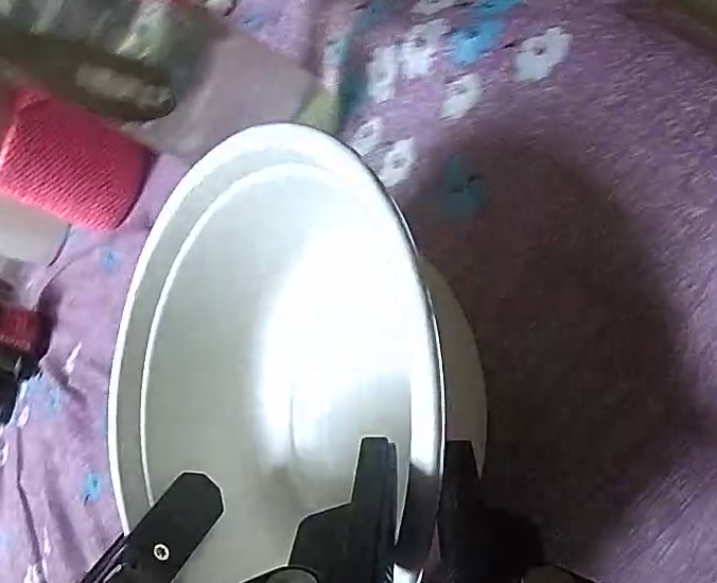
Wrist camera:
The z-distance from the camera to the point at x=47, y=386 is 45.8 cm.
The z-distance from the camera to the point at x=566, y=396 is 15.9 cm.
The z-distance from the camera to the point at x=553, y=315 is 16.9 cm.
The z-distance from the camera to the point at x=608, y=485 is 14.4 cm.
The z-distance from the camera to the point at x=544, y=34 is 20.2 cm.
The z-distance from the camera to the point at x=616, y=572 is 13.6 cm.
